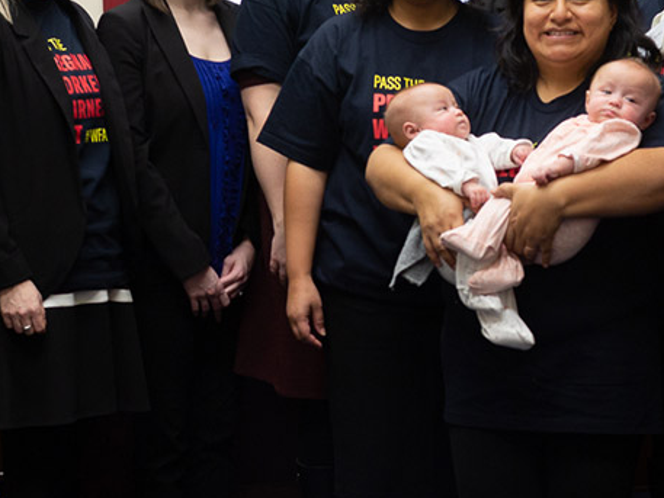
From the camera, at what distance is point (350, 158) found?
2655 millimetres

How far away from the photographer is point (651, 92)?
2242mm

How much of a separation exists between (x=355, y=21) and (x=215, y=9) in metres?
0.50

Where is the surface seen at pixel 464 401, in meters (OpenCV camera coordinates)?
(0.24, 0.28, 2.39)

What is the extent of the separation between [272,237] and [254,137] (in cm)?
25

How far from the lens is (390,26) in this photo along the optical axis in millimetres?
2662

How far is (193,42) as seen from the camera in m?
2.97

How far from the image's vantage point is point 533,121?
92.5 inches

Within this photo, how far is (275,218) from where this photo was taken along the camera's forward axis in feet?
9.43

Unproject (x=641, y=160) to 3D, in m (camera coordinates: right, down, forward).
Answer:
(0.51, -0.15, 2.20)

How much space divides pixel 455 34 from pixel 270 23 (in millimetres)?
447

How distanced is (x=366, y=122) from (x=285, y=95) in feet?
0.63

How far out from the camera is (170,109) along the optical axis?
9.42 feet

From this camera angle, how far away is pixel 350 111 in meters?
2.62

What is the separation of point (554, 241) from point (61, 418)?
3.45ft

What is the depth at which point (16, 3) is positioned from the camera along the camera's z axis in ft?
8.83

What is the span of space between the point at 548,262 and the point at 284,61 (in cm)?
90

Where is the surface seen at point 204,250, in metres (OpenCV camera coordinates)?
(-0.27, 0.00, 2.85)
